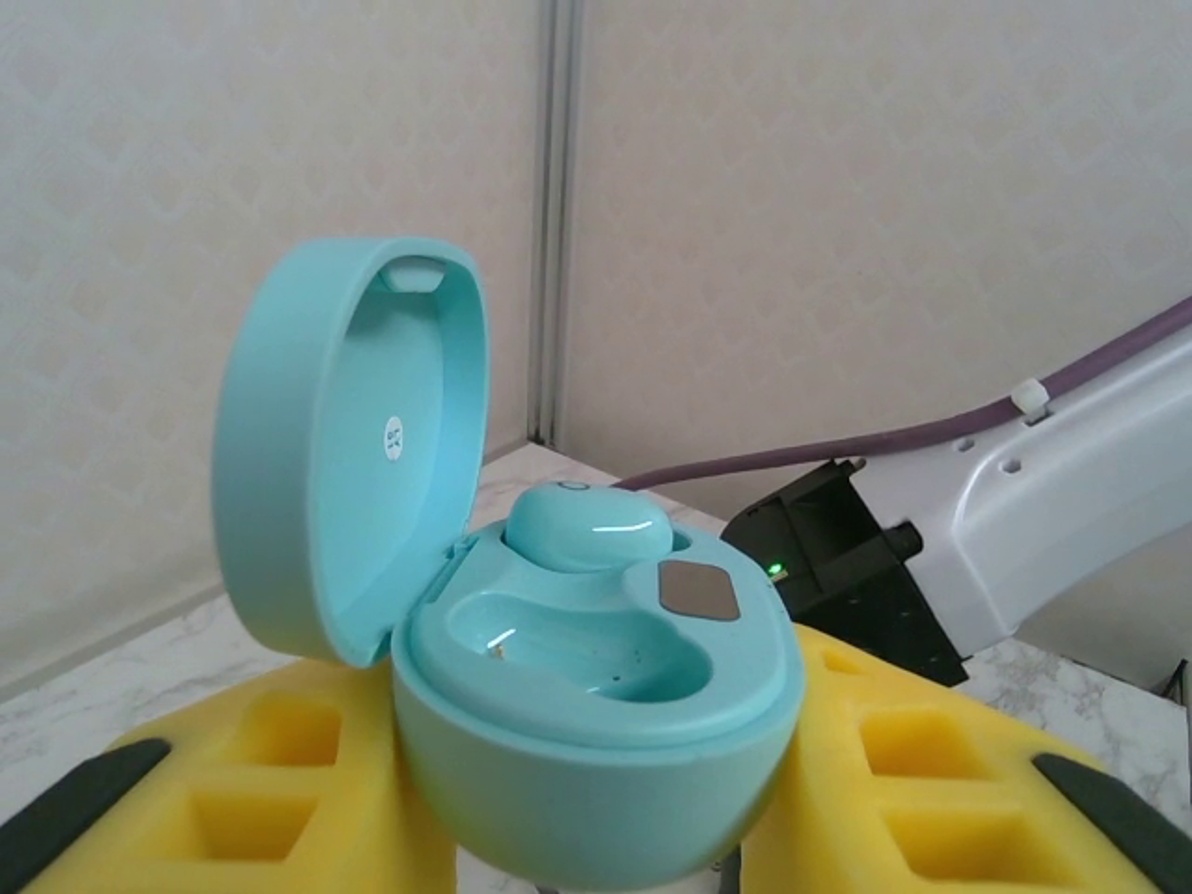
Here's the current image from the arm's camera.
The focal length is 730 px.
I need to know which is nearer the camera, the seated teal earbud or the charging case. charging case
The seated teal earbud, length end to end? Answer in inches. 0.8
